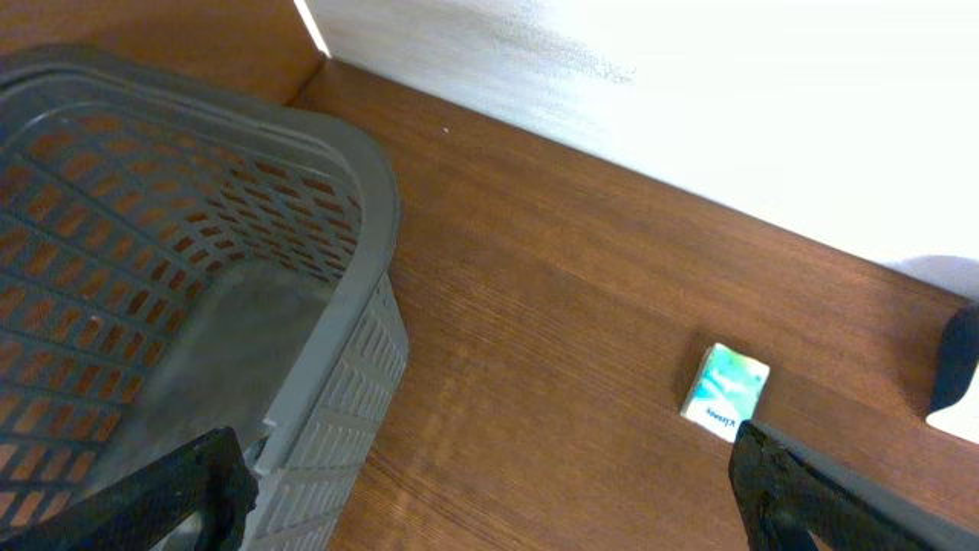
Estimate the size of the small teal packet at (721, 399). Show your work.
Actual span ≈ 7.6 cm
Edges: (708, 429), (742, 355)
Apparent span = √((742 - 708)² + (429 - 355)²) = 81 px
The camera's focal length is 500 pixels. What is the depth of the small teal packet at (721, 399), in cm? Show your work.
Depth = focal length · actual span / apparent span = 500 · 7.6 / 81 = 46.9 cm
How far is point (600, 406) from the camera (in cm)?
48.3
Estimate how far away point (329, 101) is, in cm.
65.6
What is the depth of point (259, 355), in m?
0.504
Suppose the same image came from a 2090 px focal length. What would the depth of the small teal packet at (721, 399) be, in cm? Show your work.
Depth = focal length · actual span / apparent span = 2090 · 7.6 / 81 = 196.1 cm
